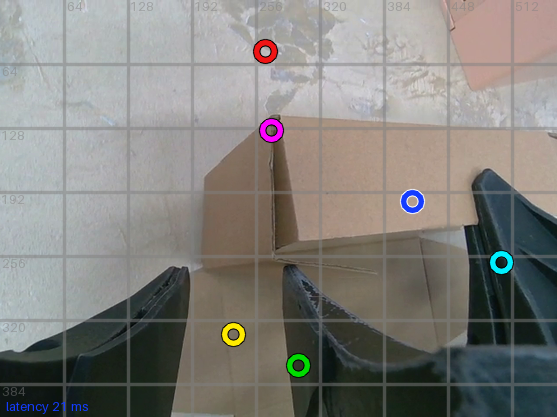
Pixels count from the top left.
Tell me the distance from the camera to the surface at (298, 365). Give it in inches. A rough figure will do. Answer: Roughly 4 in.
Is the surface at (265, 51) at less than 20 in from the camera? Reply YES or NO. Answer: YES.
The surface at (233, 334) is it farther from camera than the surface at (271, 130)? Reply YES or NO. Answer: YES.
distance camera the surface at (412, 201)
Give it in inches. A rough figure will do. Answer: 6 in or so.
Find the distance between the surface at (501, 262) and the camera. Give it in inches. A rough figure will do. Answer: Somewhere near 7 in.
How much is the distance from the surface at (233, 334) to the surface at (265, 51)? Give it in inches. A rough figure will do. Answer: It comes to 8 in.
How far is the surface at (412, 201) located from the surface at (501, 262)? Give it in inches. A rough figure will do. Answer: Somewhere around 2 in.
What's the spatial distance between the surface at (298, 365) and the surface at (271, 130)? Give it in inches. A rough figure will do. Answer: ~3 in
